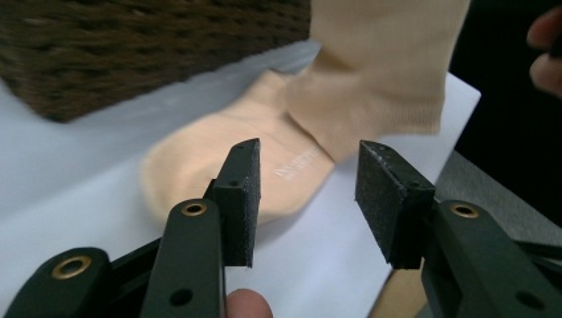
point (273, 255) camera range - 5.4 in
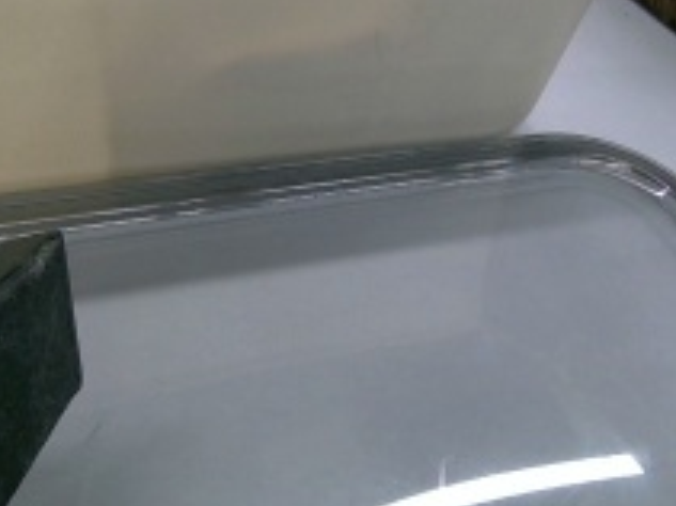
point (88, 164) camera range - 5.4 in
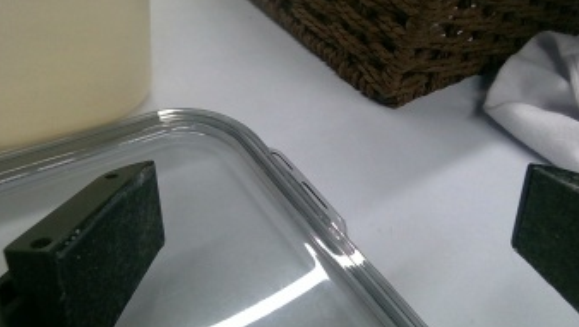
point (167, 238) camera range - 4.4 in
